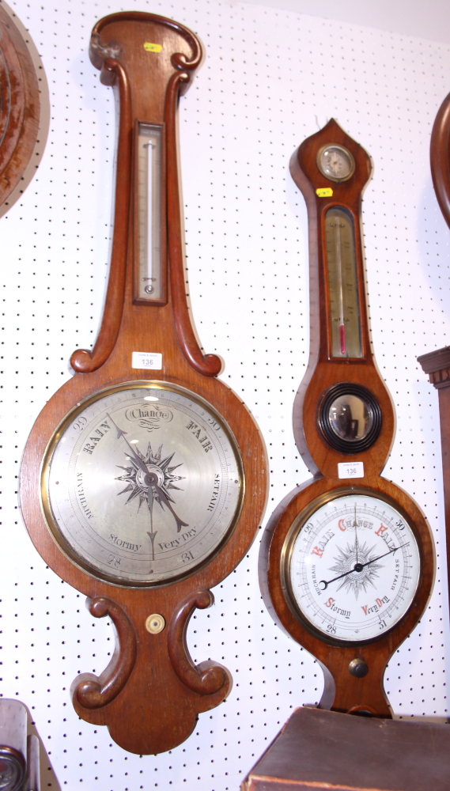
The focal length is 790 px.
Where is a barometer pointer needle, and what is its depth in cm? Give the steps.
Pixel: (150, 478)
Edges: (107, 414), (180, 529)
Size in the image = √((180 − 107)² + (529 − 414)²) = 136 px
Real size ≈ 17.4 cm
Depth = focal length × real size / size in the image = 790 × 17.4 / 136 = 101.1 cm
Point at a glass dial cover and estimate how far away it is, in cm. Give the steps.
Pixel: (141, 483)
Edges: (83, 567), (202, 399)
Size in the image = √((202 − 83)² + (567 − 399)²) = 206 px
Real size ≈ 26.2 cm
Depth = focal length × real size / size in the image = 790 × 26.2 / 206 = 100.5 cm
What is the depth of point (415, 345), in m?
1.215
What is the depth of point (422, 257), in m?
1.246
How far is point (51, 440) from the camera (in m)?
0.990
